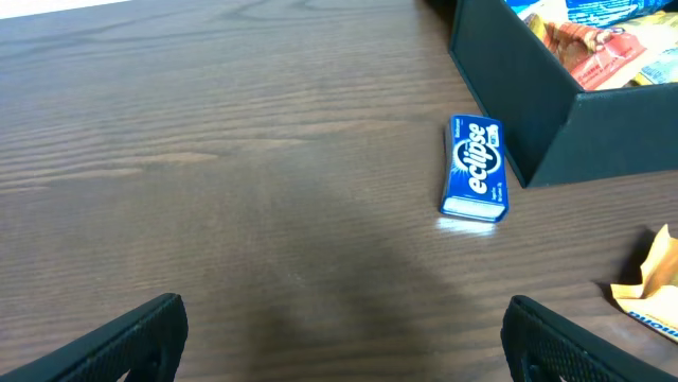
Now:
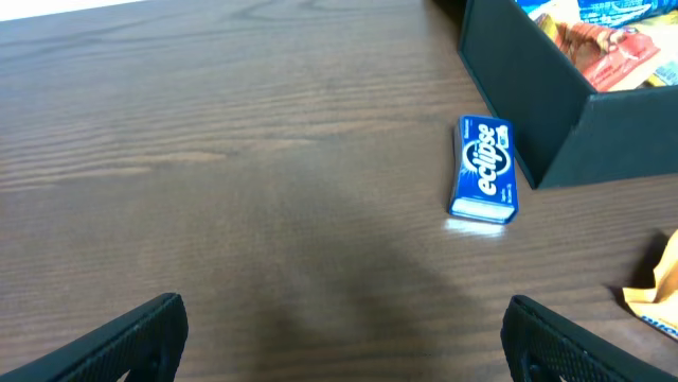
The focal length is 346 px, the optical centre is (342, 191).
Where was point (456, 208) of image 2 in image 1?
[447, 207]
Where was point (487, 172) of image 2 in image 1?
[478, 171]
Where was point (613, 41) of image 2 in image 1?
[600, 41]
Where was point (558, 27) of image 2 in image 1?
[547, 26]
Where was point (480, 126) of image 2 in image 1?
[471, 125]
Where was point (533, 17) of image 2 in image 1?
[522, 17]
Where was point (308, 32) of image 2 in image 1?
[300, 32]
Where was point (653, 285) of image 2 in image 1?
[640, 282]
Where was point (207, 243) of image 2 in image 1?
[198, 244]
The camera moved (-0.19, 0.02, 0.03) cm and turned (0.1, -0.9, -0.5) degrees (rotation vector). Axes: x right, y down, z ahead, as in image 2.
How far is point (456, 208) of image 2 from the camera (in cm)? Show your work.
Match in image 1: (447, 207)
Lens distortion: small
Corrected for the turn = (447, 207) rotated by (-0.1, 0.9, 0.5) degrees = (453, 209)
Shift in x = 453 - 456 = -3 px, too small to triangulate
Estimated depth ~ 22.1 cm
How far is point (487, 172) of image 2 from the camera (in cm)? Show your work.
Match in image 1: (478, 171)
Lens distortion: small
Corrected for the turn = (478, 171) rotated by (-0.1, 0.9, 0.5) degrees = (484, 173)
Shift in x = 484 - 487 = -3 px, too small to triangulate
Estimated depth ~ 22.0 cm
